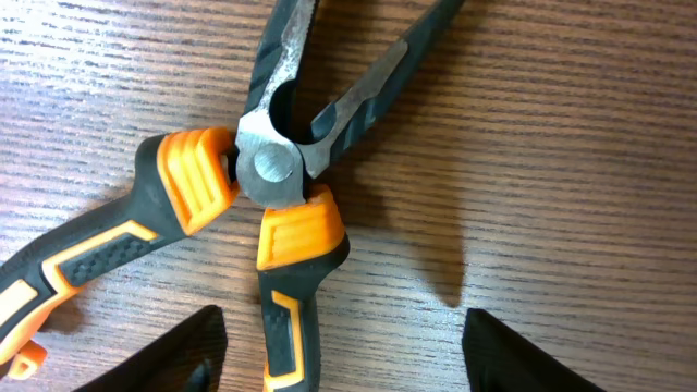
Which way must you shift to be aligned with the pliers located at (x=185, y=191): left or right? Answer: Left.
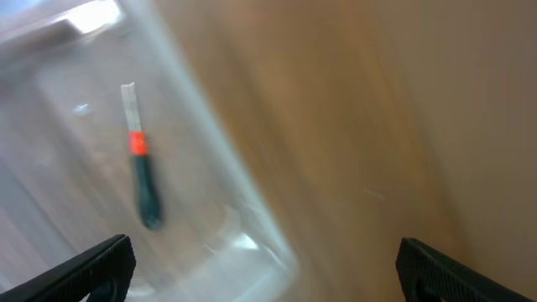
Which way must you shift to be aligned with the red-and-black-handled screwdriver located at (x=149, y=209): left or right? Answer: Left.
